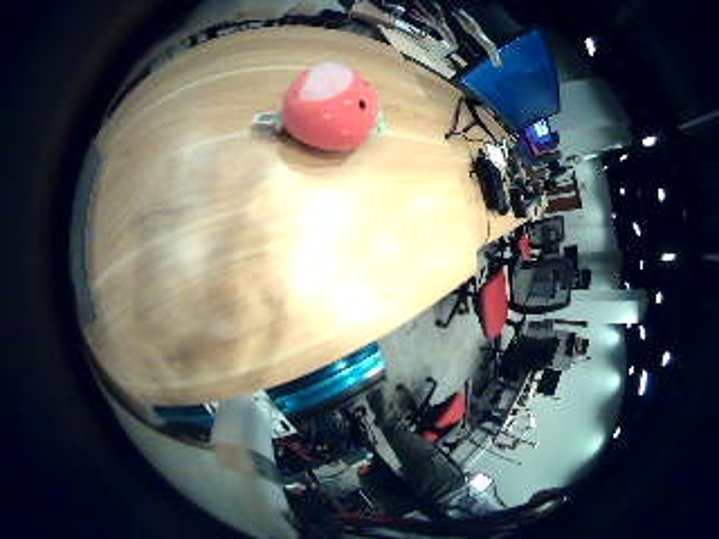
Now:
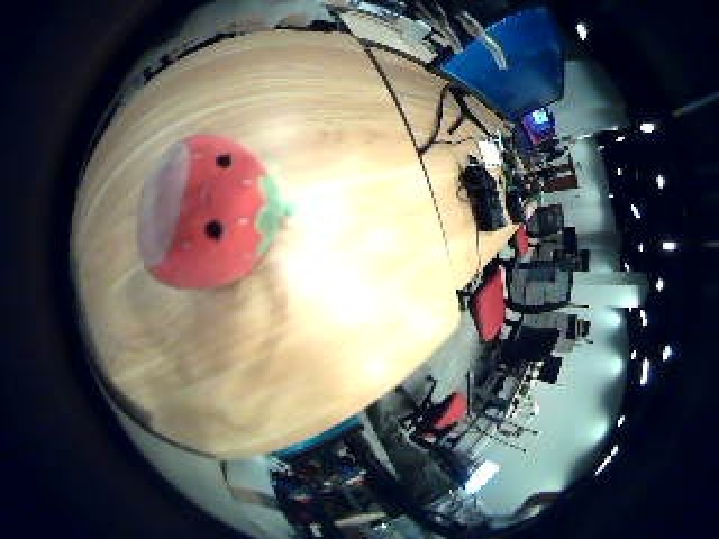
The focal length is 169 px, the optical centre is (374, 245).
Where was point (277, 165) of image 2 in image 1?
hidden
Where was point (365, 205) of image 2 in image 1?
[414, 151]
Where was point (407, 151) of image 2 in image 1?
[439, 131]
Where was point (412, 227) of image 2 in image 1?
[442, 176]
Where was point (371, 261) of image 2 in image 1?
[418, 186]
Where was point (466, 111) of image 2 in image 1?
[477, 119]
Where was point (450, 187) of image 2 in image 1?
[464, 168]
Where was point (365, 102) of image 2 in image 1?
[411, 95]
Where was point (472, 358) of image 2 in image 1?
[472, 365]
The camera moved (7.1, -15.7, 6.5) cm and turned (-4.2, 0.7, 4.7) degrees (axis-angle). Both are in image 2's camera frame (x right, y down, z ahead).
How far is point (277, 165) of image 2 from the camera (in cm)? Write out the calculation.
Same point in image 1: hidden, so can't triangulate
Depth ≈ 16.5 cm
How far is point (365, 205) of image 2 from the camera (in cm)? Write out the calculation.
Same point in image 1: (414, 151)
Lens distortion: too large to triangulate
Depth ≈ 22.0 cm
